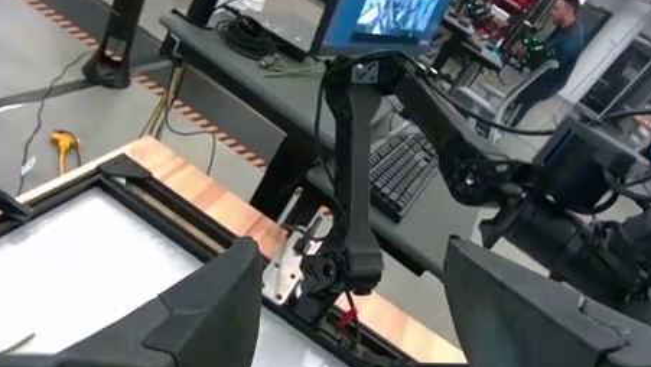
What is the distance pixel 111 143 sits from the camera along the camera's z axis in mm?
2111

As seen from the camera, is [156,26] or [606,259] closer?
[606,259]

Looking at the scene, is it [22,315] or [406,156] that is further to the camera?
[406,156]

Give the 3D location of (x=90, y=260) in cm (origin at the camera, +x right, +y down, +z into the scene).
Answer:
(-30.0, 9.8, 58.7)

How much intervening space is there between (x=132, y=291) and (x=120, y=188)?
0.178 m

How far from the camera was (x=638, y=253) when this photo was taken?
39.2cm

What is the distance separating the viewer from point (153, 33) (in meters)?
3.136

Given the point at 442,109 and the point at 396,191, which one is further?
the point at 396,191

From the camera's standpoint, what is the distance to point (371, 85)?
2.033ft

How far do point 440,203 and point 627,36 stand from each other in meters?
4.663

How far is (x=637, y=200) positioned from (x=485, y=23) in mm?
4488

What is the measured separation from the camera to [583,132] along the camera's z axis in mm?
398

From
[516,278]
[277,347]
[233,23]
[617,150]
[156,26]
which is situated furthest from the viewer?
[156,26]

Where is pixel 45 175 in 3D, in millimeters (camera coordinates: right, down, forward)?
(-1094, -32, 1788)

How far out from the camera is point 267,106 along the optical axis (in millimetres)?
893

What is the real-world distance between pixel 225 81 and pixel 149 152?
0.218 metres

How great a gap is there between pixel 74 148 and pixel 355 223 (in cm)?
176.0

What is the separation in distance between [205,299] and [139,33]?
3362 mm

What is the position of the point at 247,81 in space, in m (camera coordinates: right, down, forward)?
(-0.152, -0.198, 0.900)

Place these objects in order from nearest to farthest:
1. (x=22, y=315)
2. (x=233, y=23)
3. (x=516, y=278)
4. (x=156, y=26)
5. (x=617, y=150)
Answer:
(x=516, y=278)
(x=617, y=150)
(x=22, y=315)
(x=233, y=23)
(x=156, y=26)

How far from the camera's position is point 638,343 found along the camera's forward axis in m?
0.062

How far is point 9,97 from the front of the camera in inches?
79.01

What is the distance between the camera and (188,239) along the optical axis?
684 millimetres
